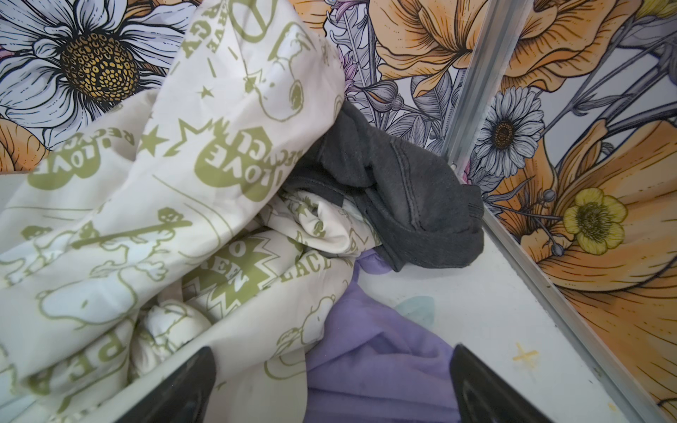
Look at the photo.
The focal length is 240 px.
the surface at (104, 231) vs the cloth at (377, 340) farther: The cloth at (377, 340)
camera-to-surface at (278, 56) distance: 0.109 meters
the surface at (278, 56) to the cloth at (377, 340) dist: 0.170 meters
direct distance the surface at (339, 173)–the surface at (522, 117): 0.326 meters
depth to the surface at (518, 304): 0.226 meters
